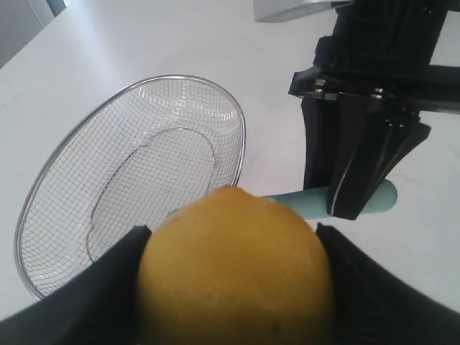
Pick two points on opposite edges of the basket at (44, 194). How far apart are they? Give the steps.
True span ≈ 27.6 cm
Edges: (15, 233), (237, 102)
Span in the image = √((237 - 15)² + (233 - 102)²) = 258 px
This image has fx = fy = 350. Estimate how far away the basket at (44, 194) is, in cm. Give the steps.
Distance = focal length · true span / span in the image = 350 · 27.6 / 258 = 37.4 cm
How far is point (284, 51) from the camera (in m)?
0.58
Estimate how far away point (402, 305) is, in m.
0.07
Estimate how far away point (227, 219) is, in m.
0.09
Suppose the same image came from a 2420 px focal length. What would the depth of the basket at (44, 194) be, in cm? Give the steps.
Distance = focal length · true span / span in the image = 2420 · 27.6 / 258 = 258.9 cm
